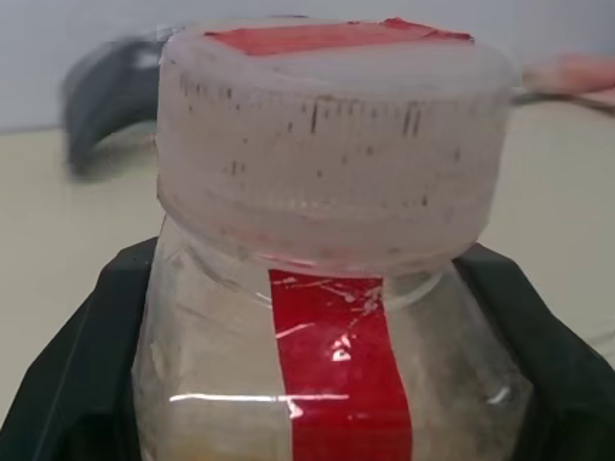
<question>Judge whether the white-and-pink cap at column 334, row 137 lies more than 9 cm away from the camera. Reply YES or NO.</question>
<answer>NO</answer>
<question>is the camera less than 10 cm away from the surface at column 42, row 390
Reply YES or NO.</question>
<answer>YES</answer>
<question>Calculate the distance from the white-and-pink cap at column 334, row 137 to the surface at column 42, row 390. Answer in cm. Tell me briefly.</question>
<answer>approx 4.3 cm</answer>
<question>How much farther into the scene does the surface at column 131, row 62 lie than the surface at column 344, row 291? Answer in cm. Tell me briefly.</question>
<answer>It's 34.0 cm deeper.</answer>
<question>So how far away from us is the surface at column 110, row 347 in this picture? Answer in cm. Tell me briefly.</question>
<answer>Approximately 6.3 cm.</answer>
<question>Find the depth of the surface at column 515, row 304. Answer in cm. Tell me briefly.</question>
<answer>Somewhere near 7.2 cm.</answer>
<question>Find the depth of the surface at column 114, row 113. Answer in cm. Tell me briefly.</question>
<answer>42.9 cm from the camera.</answer>
<question>For this image, determine the depth of the surface at column 391, row 368. Answer in cm. Tell me briefly.</question>
<answer>Somewhere near 6.2 cm.</answer>
